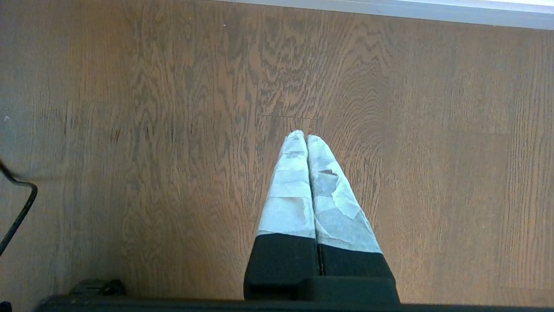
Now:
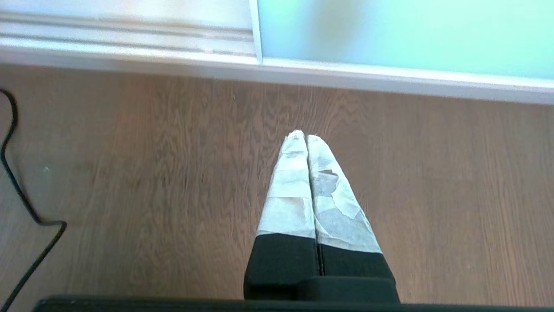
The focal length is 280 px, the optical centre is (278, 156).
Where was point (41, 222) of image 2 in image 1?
[14, 179]
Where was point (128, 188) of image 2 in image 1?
[106, 140]
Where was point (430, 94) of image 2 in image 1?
[474, 22]
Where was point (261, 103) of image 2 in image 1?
[259, 34]
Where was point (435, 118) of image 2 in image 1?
[474, 54]
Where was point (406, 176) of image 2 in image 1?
[429, 127]
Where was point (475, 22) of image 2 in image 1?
out of view
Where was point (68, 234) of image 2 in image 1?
[47, 191]
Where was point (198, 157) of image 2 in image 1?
[184, 103]
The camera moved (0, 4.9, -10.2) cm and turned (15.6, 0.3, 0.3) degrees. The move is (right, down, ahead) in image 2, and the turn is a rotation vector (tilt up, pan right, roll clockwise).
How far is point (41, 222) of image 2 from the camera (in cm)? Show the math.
Match in image 1: (14, 179)
Lens distortion: small
Corrected for the turn = (14, 179) rotated by (-15.6, -0.3, -0.3) degrees = (-5, 261)
Disparity in x = -5 - 41 = -46 px
Pixels from centre = -5 - 278 = -283 px
Depth = (focal length * move right - pixels from centre * move ahead) / disparity = (280 * 0 - (-283) * (-10.2)) / (-46) = (0 - 2886.6) / (-46) = -2886.6 / (-46) = 62.8 cm
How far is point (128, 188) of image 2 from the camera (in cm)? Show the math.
Match in image 1: (106, 140)
Lens distortion: small
Corrected for the turn = (106, 140) rotated by (-15.6, -0.3, -0.3) degrees = (100, 218)
Disparity in y = 218 - 188 = 30 px
Pixels from centre = 218 - 156 = 62 px
Depth = (focal length * move down - pixels from centre * move ahead) / disparity = (280 * 4.9 - 62 * (-10.2)) / 30 = (1372 - (-632.4)) / 30 = 2004.4 / 30 = 66.8 cm
